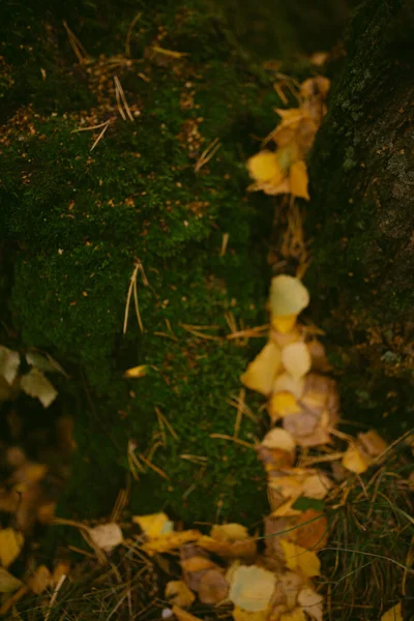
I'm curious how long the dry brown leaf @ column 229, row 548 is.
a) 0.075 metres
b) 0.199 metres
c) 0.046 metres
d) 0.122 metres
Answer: c
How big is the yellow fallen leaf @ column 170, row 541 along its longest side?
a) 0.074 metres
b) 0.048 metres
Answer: b
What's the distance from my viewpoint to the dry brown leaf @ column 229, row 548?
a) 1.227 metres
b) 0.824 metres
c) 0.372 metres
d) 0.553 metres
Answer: c
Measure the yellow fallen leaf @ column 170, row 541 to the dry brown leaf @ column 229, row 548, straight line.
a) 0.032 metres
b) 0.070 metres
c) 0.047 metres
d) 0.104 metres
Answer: c
